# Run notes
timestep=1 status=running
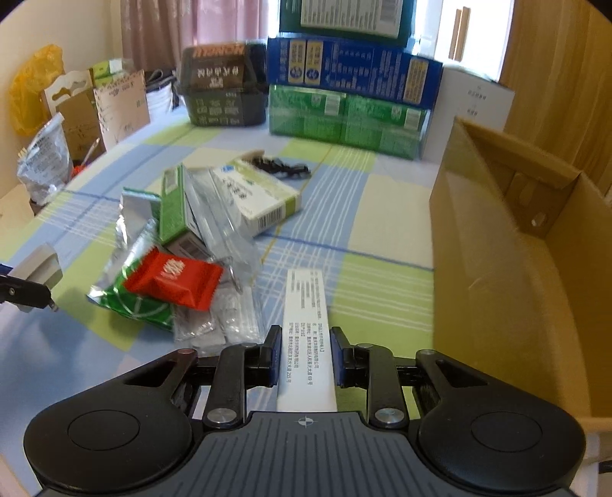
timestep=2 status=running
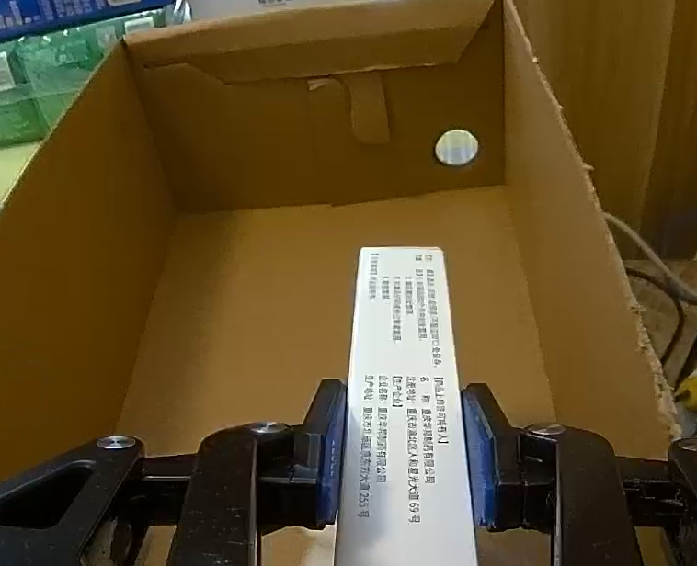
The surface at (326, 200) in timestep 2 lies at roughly 16 inches from the camera.
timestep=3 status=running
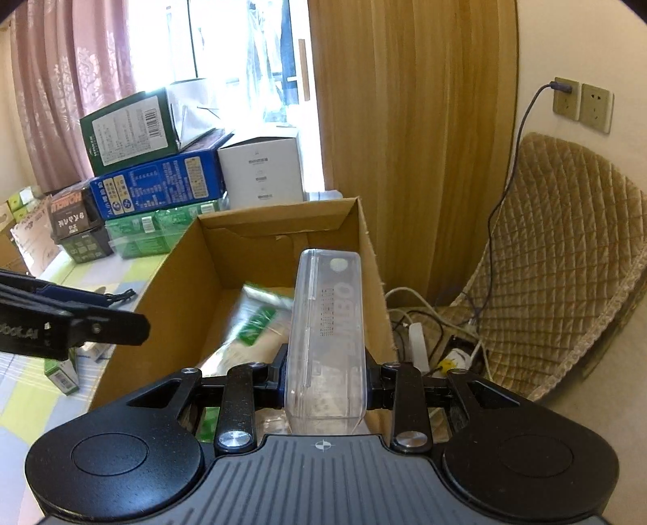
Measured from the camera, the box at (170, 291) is 12 inches away.
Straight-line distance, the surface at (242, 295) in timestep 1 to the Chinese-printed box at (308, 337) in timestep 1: 4 inches.
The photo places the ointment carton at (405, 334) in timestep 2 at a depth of 6 inches.
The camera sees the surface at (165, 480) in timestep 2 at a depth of 3 inches.
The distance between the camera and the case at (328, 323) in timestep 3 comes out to 4 inches.
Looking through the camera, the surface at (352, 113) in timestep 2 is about 15 inches away.
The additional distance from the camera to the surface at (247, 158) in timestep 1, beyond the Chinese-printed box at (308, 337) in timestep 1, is 9 inches.
